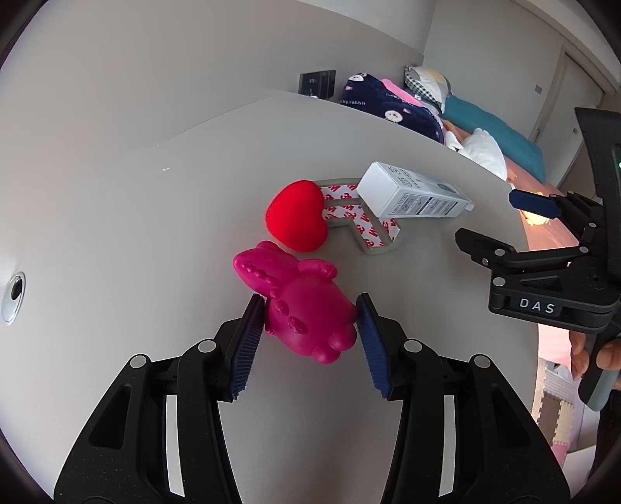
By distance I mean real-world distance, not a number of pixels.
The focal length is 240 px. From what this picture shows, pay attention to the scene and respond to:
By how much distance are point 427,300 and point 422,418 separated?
128 mm

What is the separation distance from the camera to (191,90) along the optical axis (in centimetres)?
25.2

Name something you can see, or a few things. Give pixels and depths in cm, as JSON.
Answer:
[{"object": "pink toy", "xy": [299, 306], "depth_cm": 9.6}]

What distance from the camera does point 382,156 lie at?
28.4 centimetres

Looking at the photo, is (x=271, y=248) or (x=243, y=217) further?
(x=243, y=217)

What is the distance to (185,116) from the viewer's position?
0.891 feet

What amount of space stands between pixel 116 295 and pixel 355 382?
0.561 ft

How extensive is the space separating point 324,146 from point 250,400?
0.275 metres

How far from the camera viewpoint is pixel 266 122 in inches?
12.35

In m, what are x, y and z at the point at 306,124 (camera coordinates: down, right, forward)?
(-0.180, -0.008, 0.320)

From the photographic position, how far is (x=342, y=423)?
4.06 inches

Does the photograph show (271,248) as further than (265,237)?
No

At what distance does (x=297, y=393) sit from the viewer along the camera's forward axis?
0.369 feet

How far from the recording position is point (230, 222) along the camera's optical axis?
18.3cm

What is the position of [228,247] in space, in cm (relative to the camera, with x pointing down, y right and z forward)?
(0.0, -6.1, 16.8)

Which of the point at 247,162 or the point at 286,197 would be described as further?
the point at 247,162

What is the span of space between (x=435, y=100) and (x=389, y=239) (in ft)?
5.905

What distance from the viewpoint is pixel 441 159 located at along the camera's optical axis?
31.7 centimetres
